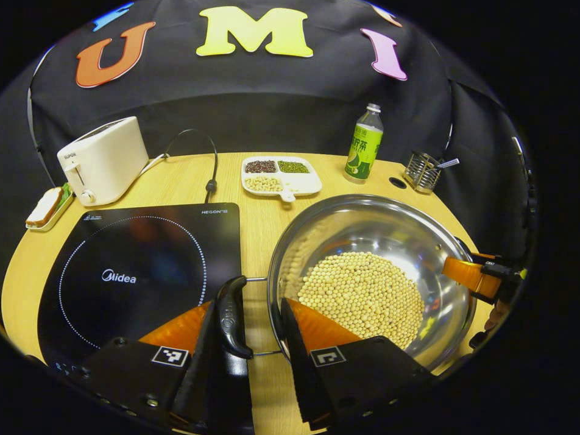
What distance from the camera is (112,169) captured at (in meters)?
0.250

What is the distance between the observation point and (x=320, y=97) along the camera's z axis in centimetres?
48.9

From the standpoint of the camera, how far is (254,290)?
7.99 inches

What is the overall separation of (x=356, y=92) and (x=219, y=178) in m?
0.547

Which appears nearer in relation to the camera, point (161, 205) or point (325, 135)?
point (161, 205)

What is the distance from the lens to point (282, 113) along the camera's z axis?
50.2cm

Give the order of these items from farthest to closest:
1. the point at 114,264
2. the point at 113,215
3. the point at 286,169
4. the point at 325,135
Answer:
the point at 325,135
the point at 286,169
the point at 113,215
the point at 114,264

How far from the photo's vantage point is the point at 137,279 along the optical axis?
14.0 centimetres

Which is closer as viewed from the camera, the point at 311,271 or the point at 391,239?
the point at 311,271

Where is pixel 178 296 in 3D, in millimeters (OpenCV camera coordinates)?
(-99, 83, 142)

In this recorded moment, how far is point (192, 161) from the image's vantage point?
451 millimetres

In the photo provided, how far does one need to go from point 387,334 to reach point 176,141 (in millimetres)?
711

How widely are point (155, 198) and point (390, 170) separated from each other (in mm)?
627

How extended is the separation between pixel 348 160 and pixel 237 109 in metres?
0.358

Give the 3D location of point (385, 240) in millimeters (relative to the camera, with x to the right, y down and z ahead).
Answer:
(144, 38, 262)

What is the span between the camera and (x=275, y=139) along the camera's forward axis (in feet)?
1.860

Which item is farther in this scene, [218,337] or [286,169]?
[286,169]

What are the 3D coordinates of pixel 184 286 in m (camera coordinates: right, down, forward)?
(-0.096, 0.074, 0.152)

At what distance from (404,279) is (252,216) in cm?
25.9

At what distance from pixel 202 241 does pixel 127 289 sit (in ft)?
0.347

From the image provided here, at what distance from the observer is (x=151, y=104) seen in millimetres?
379

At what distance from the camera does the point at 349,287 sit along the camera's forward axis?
0.218 metres

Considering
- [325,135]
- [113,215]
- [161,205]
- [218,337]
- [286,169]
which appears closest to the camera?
[218,337]
